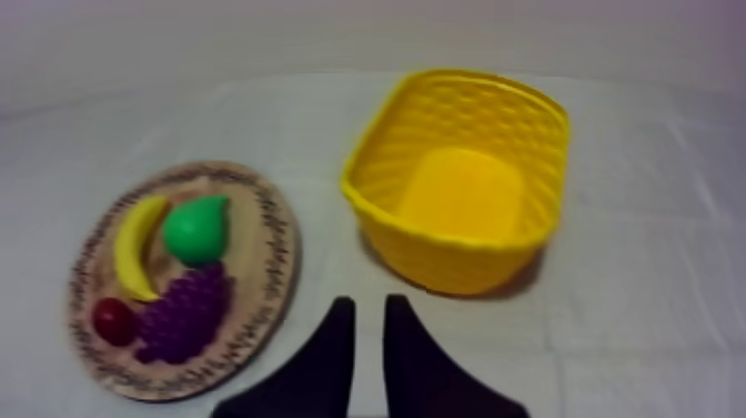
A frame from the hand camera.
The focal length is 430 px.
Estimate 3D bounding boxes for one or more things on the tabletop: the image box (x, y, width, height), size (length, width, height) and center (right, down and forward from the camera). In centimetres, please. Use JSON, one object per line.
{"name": "yellow basket", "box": [342, 70, 227, 226], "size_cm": [22.6, 18.4, 11.2], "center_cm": [9.0, -2.9, 41.7]}

